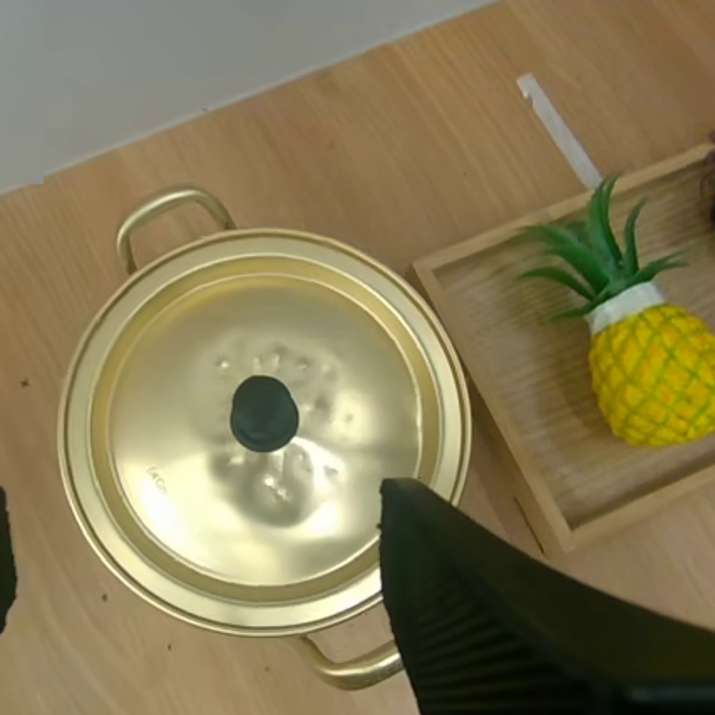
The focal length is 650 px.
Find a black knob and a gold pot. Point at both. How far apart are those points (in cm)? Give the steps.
Black knob: pixel (263, 421), depth ≈ 24.5 cm
Gold pot: pixel (263, 372), depth ≈ 27.4 cm
Offset in the image plane ≈ 1.8 cm
Depth offset = 27.4 - 24.5 = 2.9 cm
Total distance = √(offset in the image plane² + depth offset²) = √(1.8² + 2.9²) = 3.4 cm
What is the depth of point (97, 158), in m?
0.393
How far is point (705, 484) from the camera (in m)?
0.311
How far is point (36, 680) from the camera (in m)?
0.312
